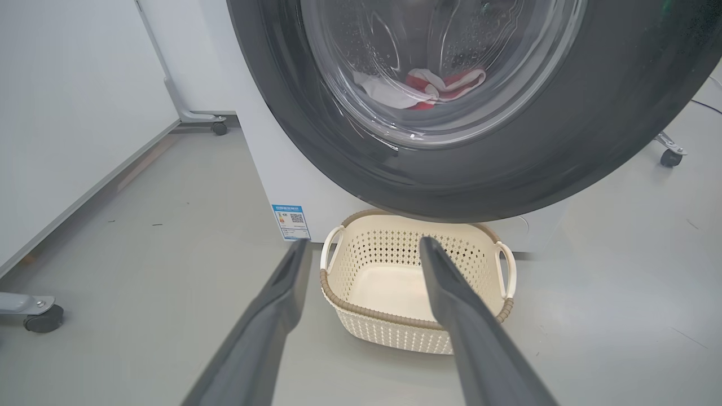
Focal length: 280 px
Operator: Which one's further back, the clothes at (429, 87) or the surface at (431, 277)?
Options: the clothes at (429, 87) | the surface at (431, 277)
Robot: the clothes at (429, 87)
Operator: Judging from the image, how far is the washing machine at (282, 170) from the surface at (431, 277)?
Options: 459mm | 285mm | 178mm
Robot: 459mm
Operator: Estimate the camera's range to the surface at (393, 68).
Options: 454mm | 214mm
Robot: 454mm
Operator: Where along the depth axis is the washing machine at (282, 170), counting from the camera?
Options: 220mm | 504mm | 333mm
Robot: 504mm
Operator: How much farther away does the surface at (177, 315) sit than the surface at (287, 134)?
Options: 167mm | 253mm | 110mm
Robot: 110mm
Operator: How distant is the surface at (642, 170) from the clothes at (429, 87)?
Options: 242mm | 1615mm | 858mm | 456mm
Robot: 858mm
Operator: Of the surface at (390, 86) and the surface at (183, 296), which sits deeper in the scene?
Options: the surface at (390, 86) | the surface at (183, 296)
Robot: the surface at (183, 296)
